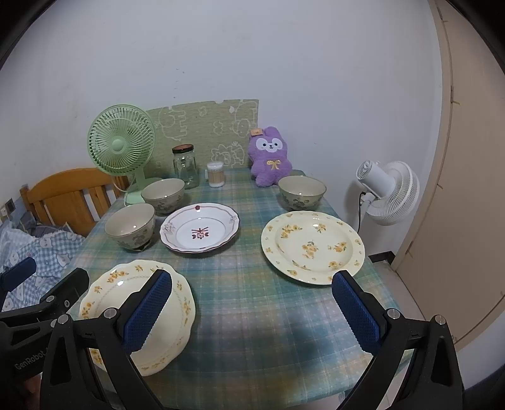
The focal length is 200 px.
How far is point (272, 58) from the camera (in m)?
0.509
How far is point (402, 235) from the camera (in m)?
1.071
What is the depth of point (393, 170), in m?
0.622
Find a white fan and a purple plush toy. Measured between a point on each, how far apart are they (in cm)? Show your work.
White fan: at (391, 184), depth ≈ 60.1 cm
Purple plush toy: at (267, 151), depth ≈ 59.7 cm
Gap across the image ≈ 49.8 cm
Depth gap = 60.1 − 59.7 = 0.4 cm
Straight-line distance = √(gap across the image² + depth gap²) = √(49.8² + 0.4²) = 49.8 cm
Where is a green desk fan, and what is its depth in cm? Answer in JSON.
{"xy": [121, 133], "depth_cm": 39.5}
